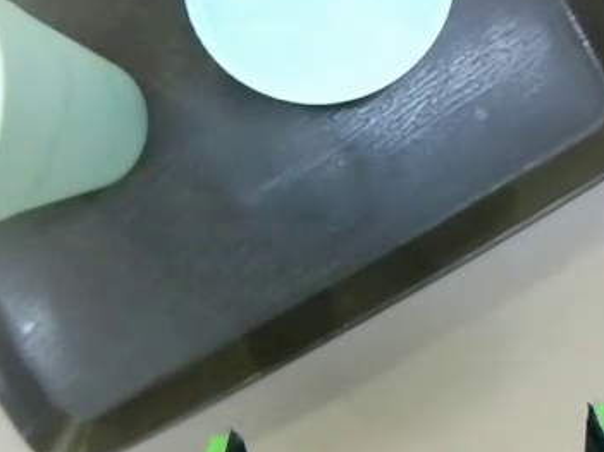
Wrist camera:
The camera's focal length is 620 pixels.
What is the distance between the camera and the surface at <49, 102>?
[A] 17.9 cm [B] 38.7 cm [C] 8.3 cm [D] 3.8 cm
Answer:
[A]
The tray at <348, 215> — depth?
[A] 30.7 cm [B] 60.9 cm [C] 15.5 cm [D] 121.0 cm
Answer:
[A]
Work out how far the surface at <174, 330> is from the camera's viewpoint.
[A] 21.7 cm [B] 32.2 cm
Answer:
[B]
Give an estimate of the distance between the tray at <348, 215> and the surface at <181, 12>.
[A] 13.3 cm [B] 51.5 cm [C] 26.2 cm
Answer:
[A]
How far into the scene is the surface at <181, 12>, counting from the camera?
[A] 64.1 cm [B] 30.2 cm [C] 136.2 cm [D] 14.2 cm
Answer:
[B]
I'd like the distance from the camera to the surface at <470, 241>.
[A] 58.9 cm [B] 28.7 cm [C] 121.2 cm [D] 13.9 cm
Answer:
[B]
